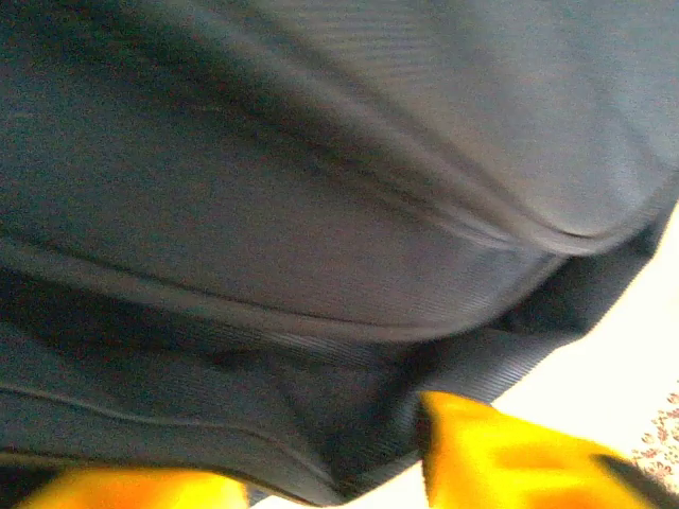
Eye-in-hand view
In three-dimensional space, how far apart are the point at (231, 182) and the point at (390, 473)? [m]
0.078 meters

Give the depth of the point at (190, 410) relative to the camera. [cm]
7.4 centimeters

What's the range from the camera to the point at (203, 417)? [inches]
2.8 inches

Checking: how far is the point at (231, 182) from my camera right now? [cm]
7.3 centimeters

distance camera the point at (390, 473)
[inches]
4.0 inches

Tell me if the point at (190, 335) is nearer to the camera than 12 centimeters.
yes

